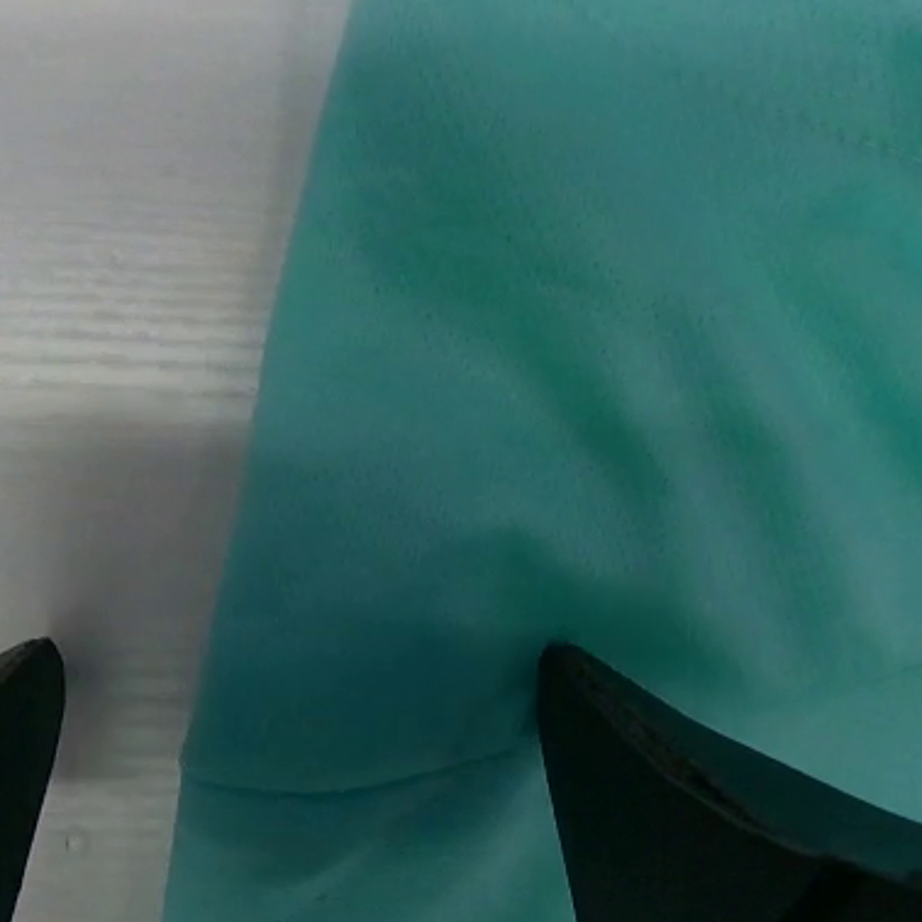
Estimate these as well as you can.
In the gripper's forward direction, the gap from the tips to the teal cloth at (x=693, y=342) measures 33 millimeters.
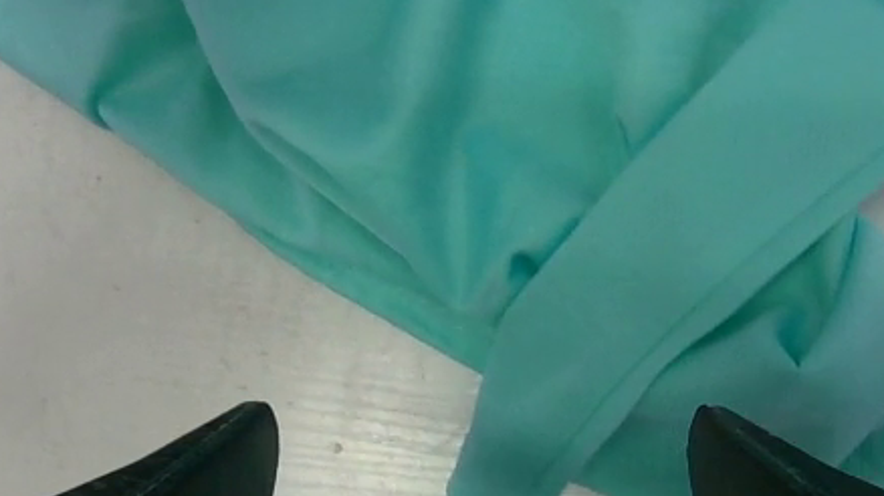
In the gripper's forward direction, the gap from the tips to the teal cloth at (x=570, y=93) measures 99 millimeters.
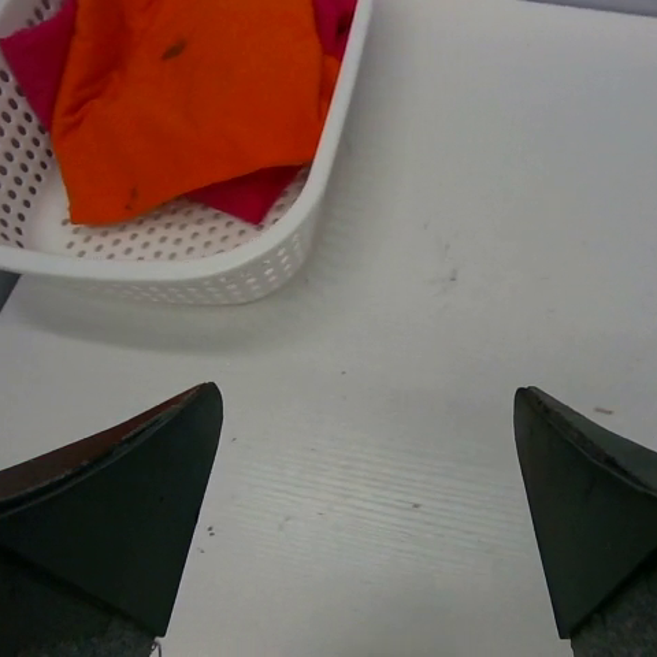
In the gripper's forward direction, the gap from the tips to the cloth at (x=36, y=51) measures 281 millimeters.
